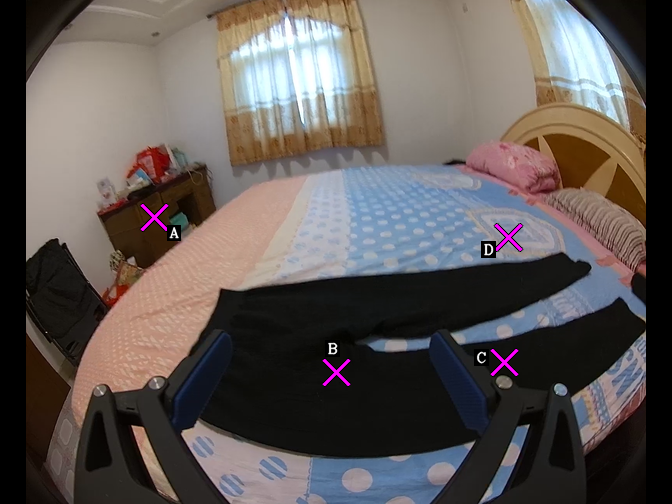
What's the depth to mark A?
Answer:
about 148.8 centimeters
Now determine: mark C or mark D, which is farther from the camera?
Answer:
mark D
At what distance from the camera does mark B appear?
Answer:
about 28.0 centimeters
